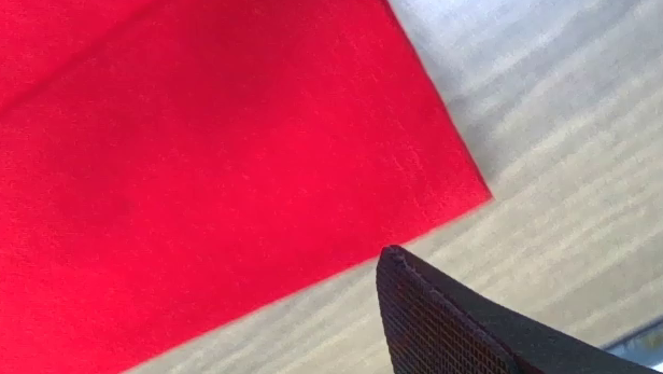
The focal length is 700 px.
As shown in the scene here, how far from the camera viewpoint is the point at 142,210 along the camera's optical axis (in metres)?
0.251

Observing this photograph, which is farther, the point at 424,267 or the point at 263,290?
the point at 263,290

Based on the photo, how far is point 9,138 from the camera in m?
0.233

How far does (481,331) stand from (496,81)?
151 millimetres

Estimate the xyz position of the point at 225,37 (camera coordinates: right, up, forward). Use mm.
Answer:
(-34, 48, 222)

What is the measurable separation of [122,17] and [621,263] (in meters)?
0.199

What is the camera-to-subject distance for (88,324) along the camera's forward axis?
0.899ft

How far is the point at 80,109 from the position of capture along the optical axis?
230 mm

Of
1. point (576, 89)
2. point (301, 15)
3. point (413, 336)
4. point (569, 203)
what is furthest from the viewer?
point (569, 203)

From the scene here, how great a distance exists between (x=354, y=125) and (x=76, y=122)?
95 millimetres

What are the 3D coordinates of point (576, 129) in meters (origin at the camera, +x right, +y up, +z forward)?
(0.079, 0.019, 0.249)

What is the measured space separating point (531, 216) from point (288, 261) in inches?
3.43

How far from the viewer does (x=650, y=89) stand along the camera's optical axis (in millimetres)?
244

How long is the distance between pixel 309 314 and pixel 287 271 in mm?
29

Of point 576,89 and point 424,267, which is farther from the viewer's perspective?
point 576,89

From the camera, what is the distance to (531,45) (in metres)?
0.233

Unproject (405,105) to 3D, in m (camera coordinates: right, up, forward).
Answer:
(0.023, 0.027, 0.236)

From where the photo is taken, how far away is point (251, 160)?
0.243 m

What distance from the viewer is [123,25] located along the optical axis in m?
0.217

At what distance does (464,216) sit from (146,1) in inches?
5.30

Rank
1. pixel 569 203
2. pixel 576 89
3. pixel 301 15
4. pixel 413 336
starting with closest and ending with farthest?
pixel 413 336, pixel 301 15, pixel 576 89, pixel 569 203

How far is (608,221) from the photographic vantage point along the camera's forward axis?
0.882 ft
